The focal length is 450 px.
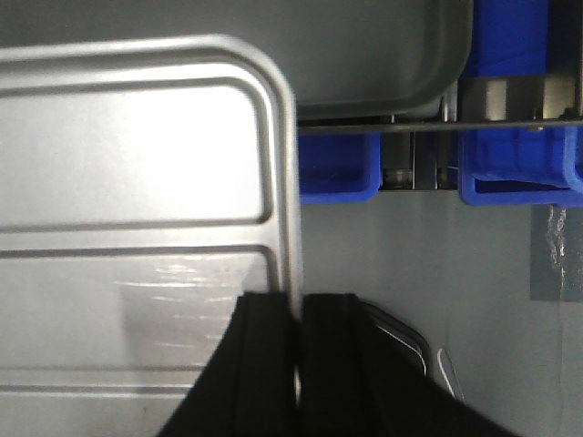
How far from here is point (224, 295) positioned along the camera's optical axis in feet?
0.450

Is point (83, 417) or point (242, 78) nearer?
point (242, 78)

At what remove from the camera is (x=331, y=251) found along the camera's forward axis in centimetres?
102.5

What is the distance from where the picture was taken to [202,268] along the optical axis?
136 millimetres

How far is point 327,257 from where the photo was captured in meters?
1.026

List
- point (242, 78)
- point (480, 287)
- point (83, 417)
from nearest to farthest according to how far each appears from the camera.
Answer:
point (242, 78)
point (83, 417)
point (480, 287)

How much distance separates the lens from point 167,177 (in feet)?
0.433

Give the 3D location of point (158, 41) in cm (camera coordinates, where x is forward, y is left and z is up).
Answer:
(12.0, 3.5, 4.3)

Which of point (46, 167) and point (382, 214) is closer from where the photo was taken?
point (46, 167)

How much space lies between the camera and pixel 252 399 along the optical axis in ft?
0.249

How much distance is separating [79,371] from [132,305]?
0.105 ft

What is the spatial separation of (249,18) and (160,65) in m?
0.144

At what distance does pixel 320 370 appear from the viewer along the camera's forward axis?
8.5cm

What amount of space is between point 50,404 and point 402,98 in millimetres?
213

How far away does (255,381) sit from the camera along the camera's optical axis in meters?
0.081

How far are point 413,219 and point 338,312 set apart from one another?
3.077ft

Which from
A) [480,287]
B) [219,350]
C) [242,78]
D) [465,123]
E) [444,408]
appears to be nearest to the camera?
[444,408]

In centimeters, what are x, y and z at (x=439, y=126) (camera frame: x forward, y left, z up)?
(26.5, -8.7, 4.6)

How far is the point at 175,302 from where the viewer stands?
0.140 meters

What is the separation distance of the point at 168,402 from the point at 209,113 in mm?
94

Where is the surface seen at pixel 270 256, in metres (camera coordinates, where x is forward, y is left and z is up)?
(0.131, 0.006, -0.015)

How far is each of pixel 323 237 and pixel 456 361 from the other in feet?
1.283

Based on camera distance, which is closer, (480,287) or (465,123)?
(465,123)
